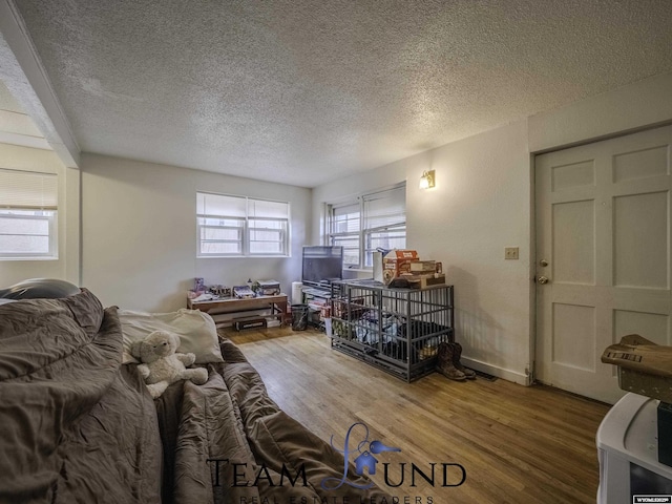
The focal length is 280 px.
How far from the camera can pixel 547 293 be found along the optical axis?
2.39m

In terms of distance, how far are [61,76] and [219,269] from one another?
9.24 feet

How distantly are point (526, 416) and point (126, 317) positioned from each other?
2730 mm

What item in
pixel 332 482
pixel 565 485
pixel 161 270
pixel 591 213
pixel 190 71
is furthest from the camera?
pixel 161 270

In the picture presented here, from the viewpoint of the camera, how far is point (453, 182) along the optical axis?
2959 millimetres

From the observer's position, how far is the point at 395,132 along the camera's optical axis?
275cm

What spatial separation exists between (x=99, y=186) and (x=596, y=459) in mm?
5100

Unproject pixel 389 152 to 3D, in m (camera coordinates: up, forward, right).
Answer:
(1.18, 3.31, 0.63)

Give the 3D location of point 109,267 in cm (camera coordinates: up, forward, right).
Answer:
(-19, 348, -282)

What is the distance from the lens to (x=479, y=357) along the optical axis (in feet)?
8.98

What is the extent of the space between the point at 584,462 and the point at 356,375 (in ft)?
5.22

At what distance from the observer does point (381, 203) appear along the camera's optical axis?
3.95 m

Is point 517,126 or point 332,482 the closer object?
point 332,482

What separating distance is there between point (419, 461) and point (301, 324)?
284 centimetres

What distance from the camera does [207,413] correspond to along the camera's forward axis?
3.86 ft

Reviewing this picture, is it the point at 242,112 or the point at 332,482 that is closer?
the point at 332,482

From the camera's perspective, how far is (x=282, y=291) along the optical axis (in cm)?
489

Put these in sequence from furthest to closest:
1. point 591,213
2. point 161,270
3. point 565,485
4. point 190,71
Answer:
point 161,270 > point 591,213 > point 190,71 > point 565,485

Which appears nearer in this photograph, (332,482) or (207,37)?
(332,482)

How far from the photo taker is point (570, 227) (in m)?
2.27

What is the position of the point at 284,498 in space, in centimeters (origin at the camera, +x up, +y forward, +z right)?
(-65, 74, -14)

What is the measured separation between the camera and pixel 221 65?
176cm

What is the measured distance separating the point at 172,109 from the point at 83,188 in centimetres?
199
